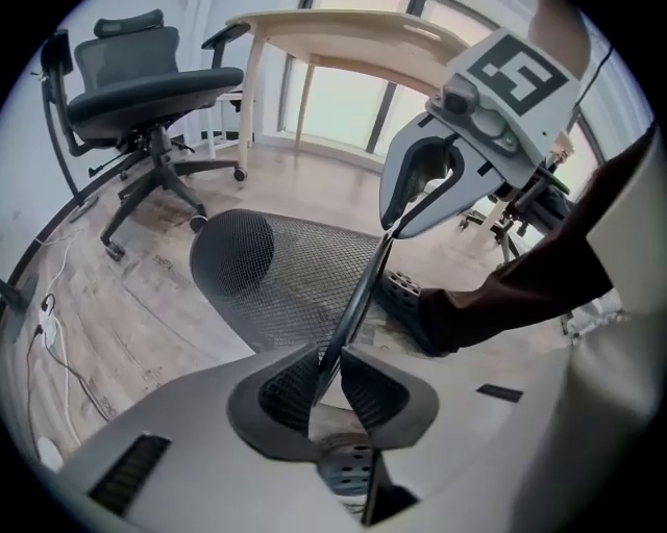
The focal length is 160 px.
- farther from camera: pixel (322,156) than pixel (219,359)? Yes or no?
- Yes.
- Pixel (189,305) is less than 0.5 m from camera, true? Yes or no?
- Yes.
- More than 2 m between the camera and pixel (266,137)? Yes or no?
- No.
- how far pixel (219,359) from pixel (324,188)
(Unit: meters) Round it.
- 0.78 m.
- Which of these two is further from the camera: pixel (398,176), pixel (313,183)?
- Pixel (313,183).
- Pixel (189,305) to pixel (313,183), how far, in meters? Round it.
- 0.74 m.
